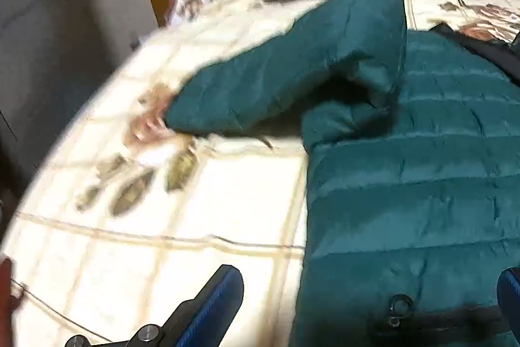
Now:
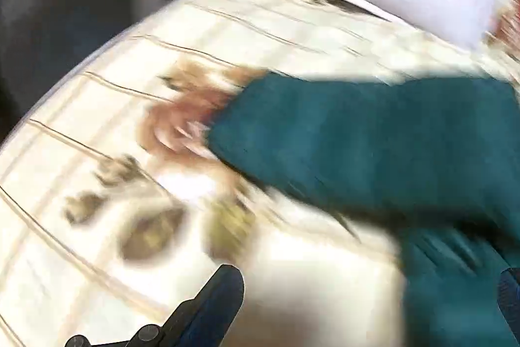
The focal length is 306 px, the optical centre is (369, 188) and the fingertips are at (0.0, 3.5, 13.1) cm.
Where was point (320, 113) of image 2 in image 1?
[235, 72]
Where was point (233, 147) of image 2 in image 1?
[180, 119]
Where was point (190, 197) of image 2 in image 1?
[157, 161]
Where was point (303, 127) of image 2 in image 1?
[226, 87]
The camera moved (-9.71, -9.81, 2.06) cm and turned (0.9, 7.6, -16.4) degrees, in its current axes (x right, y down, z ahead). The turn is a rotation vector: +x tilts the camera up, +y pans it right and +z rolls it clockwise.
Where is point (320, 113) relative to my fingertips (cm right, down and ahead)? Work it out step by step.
In image 1: (235, 72)
Lens distortion: too large to triangulate
Estimated depth ≈ 24.7 cm
Right of the camera ≈ -4.2 cm
Down from the camera ≈ -6.3 cm
Offset = (right, down, depth) - fingertips = (-4.2, -6.3, 24.7) - (0.0, 3.5, 13.1) = (-4.2, -9.8, 11.6) cm
Would the fingertips close on that exact spot? no
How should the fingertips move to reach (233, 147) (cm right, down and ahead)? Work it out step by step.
In image 1: (180, 119)
Lens distortion: too large to triangulate
Estimated depth ≈ 23.1 cm
Right of the camera ≈ -11.2 cm
Down from the camera ≈ -3.4 cm
Offset = (right, down, depth) - fingertips = (-11.2, -3.4, 23.1) - (0.0, 3.5, 13.1) = (-11.2, -6.9, 10.0) cm
Would the fingertips close on that exact spot? no
